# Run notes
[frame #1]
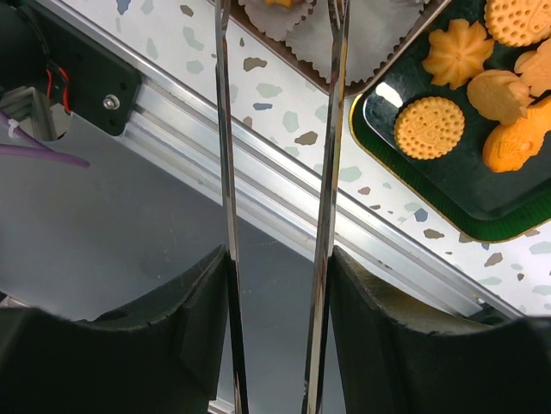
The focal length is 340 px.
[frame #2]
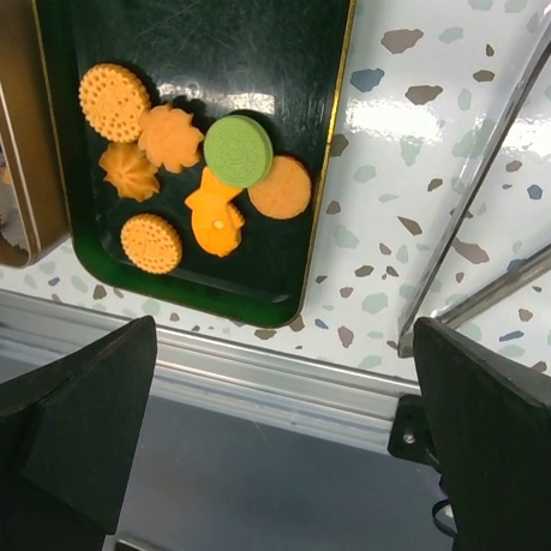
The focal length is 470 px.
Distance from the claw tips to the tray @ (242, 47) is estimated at 18.7 centimetres.
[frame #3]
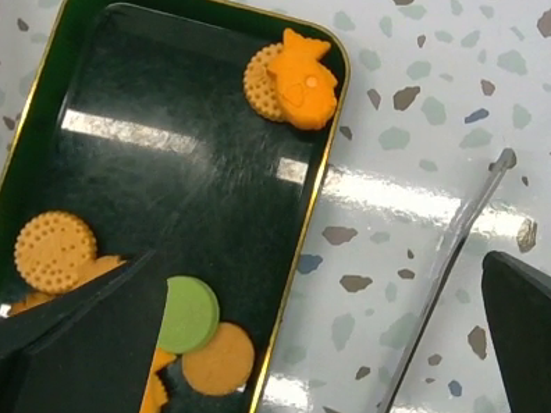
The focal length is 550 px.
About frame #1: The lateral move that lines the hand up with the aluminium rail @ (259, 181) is 2.1 centimetres to the left.
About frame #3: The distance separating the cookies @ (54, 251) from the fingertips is 23.5 centimetres.
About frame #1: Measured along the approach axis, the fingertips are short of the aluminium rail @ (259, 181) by 14.7 centimetres.
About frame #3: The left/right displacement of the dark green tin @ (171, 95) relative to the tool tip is 9.7 centimetres to the left.
